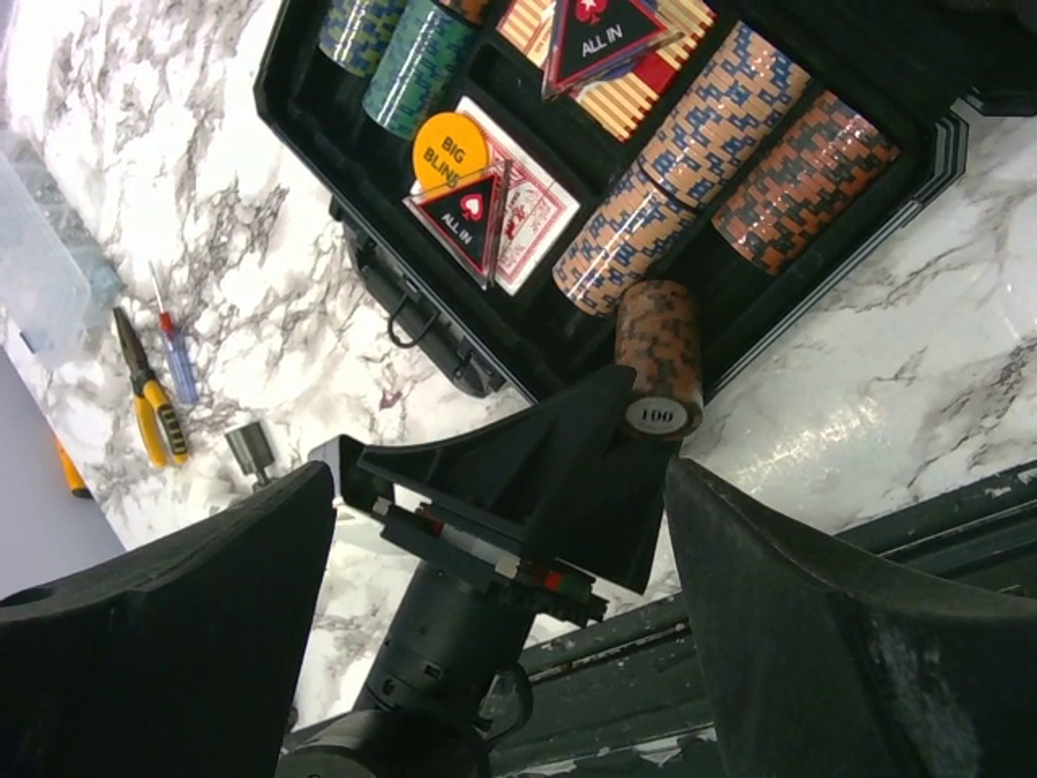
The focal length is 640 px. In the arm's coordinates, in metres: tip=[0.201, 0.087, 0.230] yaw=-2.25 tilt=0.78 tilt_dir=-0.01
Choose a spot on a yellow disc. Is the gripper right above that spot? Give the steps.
Yellow disc: at (451, 149)
Where the gripper would land: (702, 347)
Error right in the picture ≈ -0.150 m
Error up in the picture ≈ 0.092 m
Picture right, in the arm's axes = (cos(yaw), sin(yaw)) = (cos(-2.25), sin(-2.25)) = (-0.628, -0.778)
Picture up, in the arm's axes = (-sin(yaw), cos(yaw)) = (0.778, -0.628)
Move = error right × picture right + error up × picture up = -0.150 × (-0.628, -0.778) + 0.092 × (0.778, -0.628) = (0.166, 0.059) m
Goal = tip + move = (0.201, 0.087) + (0.166, 0.059) = (0.367, 0.146) m
Distance to move = √(0.166² + 0.059²) = 0.176 m
Lined up (within 0.02 m)? 0.176 ≥ 0.02, so no
